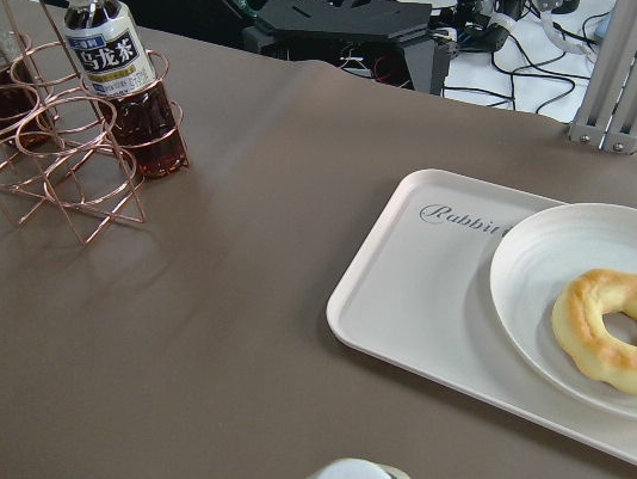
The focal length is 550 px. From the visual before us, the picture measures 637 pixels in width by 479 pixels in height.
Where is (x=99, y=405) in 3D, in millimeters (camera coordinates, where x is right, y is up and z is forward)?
(-168, -128, 426)

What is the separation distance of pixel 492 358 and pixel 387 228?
156mm

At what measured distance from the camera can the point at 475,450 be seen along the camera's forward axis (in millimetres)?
383

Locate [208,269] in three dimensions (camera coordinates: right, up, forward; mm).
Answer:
(-102, -27, 509)

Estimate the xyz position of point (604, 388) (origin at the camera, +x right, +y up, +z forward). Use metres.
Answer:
(0.206, -0.107, 0.400)

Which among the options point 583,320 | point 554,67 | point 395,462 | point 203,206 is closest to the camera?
point 395,462

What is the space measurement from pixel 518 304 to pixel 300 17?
522 millimetres

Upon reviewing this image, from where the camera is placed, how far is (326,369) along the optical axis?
43.3 centimetres

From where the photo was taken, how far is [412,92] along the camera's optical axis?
0.673 m

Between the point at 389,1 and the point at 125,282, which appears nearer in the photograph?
the point at 125,282

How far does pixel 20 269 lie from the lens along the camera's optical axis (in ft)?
1.720

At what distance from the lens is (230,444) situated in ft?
1.306

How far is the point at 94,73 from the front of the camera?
1.606 ft

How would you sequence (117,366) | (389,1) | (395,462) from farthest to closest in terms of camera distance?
(389,1) > (117,366) > (395,462)

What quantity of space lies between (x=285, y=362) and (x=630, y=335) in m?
0.266

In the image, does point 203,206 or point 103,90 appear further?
point 203,206

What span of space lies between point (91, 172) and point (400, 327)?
388mm

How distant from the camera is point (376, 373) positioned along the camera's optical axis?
42.7 centimetres

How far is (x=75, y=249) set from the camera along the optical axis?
53.8 cm

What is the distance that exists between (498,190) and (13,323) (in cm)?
46.2

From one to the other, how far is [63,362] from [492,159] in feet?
1.483

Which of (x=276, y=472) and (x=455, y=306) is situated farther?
(x=455, y=306)

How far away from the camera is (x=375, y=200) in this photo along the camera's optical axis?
0.553m
